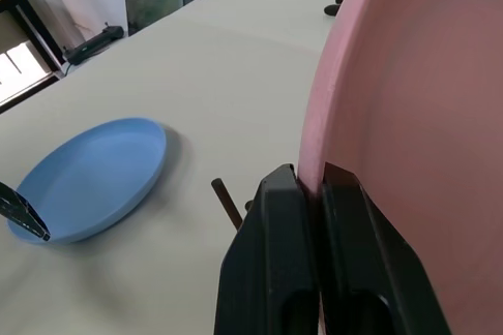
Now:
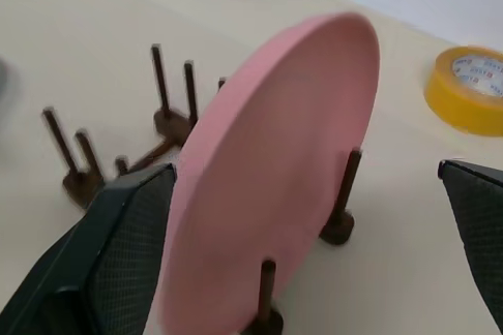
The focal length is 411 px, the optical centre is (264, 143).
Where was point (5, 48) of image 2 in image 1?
[178, 118]
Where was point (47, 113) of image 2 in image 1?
[216, 183]
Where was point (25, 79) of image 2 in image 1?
[196, 144]
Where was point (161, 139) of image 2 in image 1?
hidden
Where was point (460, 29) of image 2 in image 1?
out of view
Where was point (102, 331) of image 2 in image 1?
on the gripper
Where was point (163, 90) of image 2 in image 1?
hidden
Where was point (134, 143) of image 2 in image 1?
hidden
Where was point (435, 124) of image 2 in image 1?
out of view
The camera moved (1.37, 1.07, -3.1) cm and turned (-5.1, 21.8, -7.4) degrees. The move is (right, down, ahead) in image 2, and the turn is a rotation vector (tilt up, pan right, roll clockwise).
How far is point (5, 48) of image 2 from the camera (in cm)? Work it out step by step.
In image 1: (178, 118)
Lens distortion: small
Without the rotation = (178, 118) rotated by (5.1, -21.8, 7.4) degrees = (-3, 49)
Shift in x = -3 - 5 = -8 px, too small to triangulate
Depth ≈ 46.2 cm
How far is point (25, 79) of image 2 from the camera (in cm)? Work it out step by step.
In image 1: (196, 144)
Lens distortion: small
Without the rotation = (196, 144) rotated by (5.1, -21.8, 7.4) degrees = (18, 83)
Shift in x = 18 - 25 = -7 px, too small to triangulate
Depth ≈ 42.6 cm
